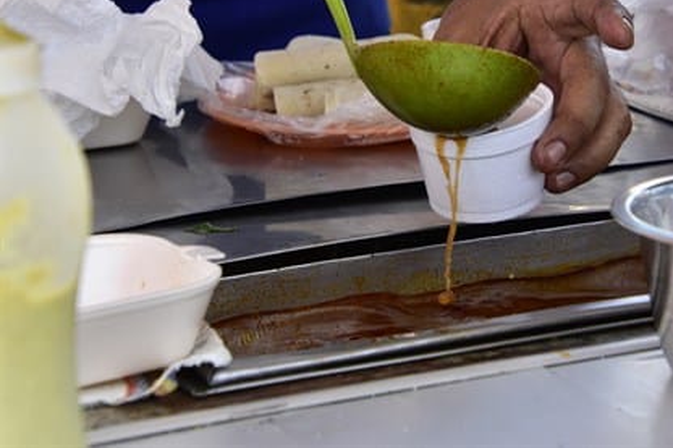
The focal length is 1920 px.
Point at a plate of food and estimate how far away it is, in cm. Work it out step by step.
Position in the image: (303, 97)
Opposite edges: (217, 83), (406, 126)
Size in pixels = √((406 − 217)² + (126 − 83)²) = 194 px
Real size ≈ 15.6 cm
Distance from the camera = focal length × real size / size in pixels = 1920 × 15.6 / 194 = 154.4 cm
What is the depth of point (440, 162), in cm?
121.0
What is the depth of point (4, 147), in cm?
79.6
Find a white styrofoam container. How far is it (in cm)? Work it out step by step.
Position in the image: (139, 304)
Opposite edges: (78, 382), (188, 246)
Size in pixels = √((188 − 78)² + (382 − 246)²) = 175 px
Real size ≈ 9.3 cm
Distance from the camera = focal length × real size / size in pixels = 1920 × 9.3 / 175 = 102.0 cm
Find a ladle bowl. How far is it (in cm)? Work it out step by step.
Position in the image: (445, 83)
Opposite edges: (356, 70), (529, 92)
Size in pixels = √((529 − 356)² + (92 − 70)²) = 174 px
Real size ≈ 10.8 cm
Distance from the camera = focal length × real size / size in pixels = 1920 × 10.8 / 174 = 119.2 cm
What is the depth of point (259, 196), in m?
1.336
